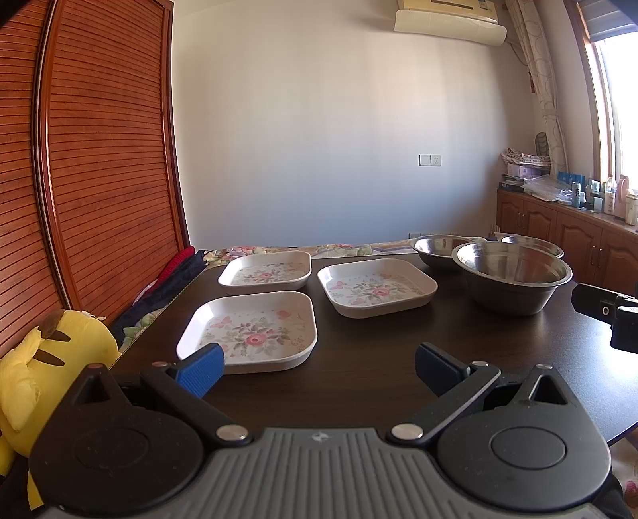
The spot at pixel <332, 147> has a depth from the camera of 2.02 metres.
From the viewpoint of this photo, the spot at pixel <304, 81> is 1.84 metres away.
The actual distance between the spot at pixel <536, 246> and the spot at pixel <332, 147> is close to 1.82 metres.
